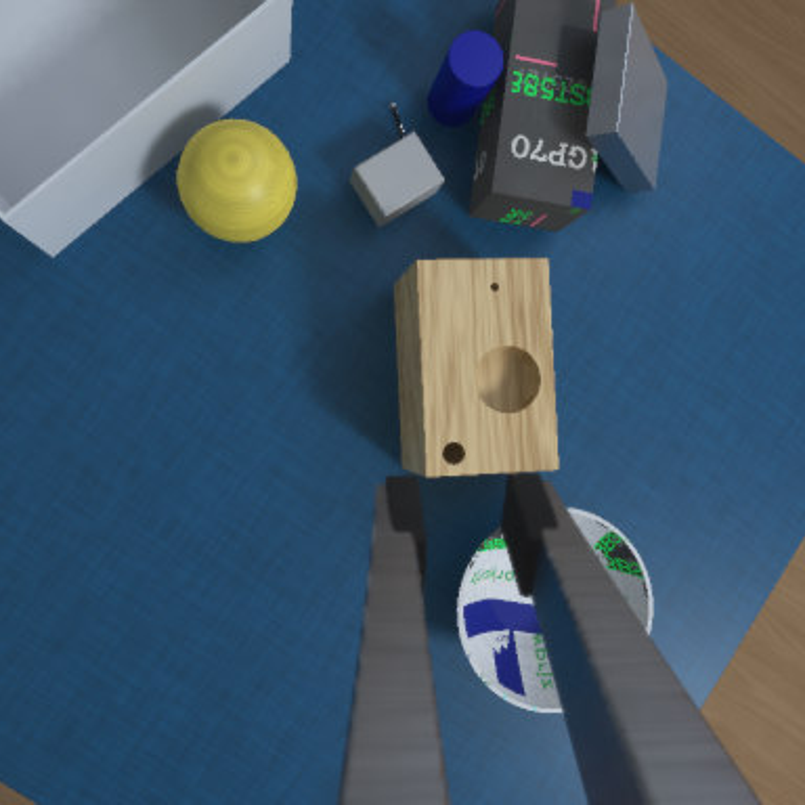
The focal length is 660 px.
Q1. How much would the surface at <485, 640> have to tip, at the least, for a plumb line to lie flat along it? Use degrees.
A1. 39

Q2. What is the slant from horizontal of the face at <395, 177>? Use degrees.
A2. 0

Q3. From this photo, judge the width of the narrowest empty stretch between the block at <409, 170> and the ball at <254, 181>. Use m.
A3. 0.04

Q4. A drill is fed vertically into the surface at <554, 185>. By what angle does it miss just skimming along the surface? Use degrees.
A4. 90

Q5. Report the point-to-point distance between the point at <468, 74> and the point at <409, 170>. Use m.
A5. 0.06

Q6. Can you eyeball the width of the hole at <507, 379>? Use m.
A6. 0.04

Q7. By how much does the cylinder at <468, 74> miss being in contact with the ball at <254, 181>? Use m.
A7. 0.10

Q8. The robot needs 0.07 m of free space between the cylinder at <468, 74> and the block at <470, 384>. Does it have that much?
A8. yes

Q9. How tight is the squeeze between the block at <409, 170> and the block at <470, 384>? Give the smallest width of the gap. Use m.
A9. 0.04

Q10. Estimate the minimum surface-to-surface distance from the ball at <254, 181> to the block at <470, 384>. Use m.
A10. 0.07

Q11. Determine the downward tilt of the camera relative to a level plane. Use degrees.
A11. 79

